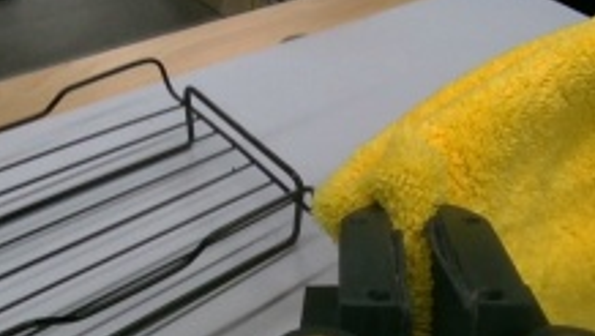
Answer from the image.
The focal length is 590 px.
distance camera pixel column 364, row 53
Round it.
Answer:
The depth is 50 centimeters.
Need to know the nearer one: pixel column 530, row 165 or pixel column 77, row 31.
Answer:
Pixel column 530, row 165 is closest.
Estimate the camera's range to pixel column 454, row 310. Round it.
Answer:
I'd estimate 8 centimeters.
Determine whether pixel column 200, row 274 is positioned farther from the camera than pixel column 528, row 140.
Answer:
yes
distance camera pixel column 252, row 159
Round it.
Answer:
About 38 centimeters from the camera.
